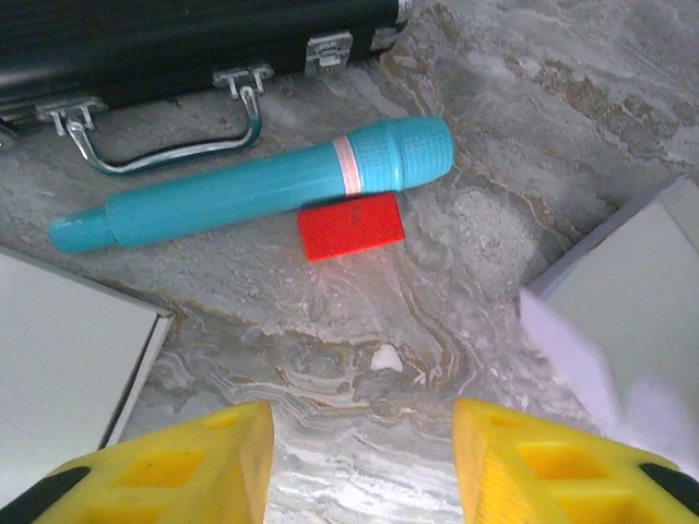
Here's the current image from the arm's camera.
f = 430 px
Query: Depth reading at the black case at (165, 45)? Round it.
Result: 21 centimeters
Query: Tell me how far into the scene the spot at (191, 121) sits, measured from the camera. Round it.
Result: 27 centimeters
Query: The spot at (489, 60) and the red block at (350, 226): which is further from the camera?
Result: the spot at (489, 60)
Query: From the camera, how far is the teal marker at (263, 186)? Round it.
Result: 24 centimeters
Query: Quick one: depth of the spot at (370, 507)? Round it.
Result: 28 centimeters
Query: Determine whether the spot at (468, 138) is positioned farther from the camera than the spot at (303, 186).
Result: yes
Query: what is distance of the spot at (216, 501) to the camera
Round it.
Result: 6 centimeters
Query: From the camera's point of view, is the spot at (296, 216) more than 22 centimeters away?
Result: yes
